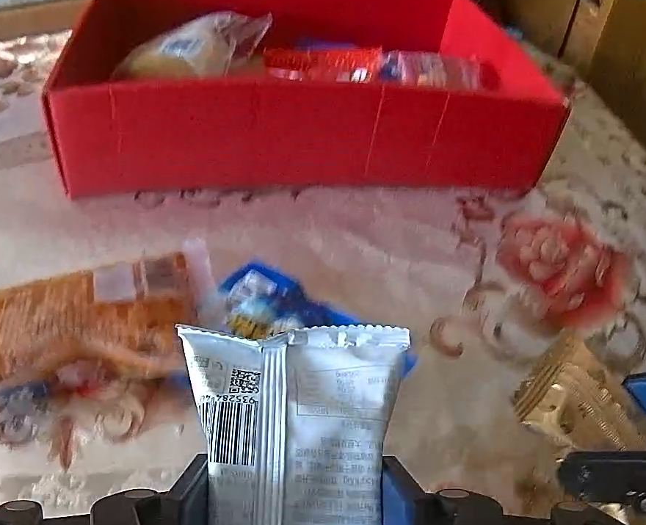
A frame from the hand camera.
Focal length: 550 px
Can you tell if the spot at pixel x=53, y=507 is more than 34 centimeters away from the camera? no
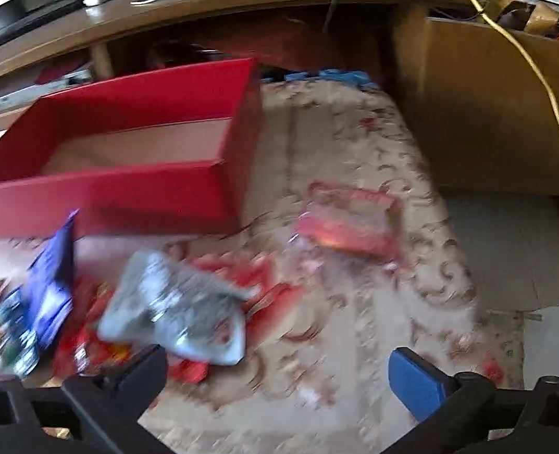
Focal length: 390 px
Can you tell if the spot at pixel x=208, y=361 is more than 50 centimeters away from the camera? no
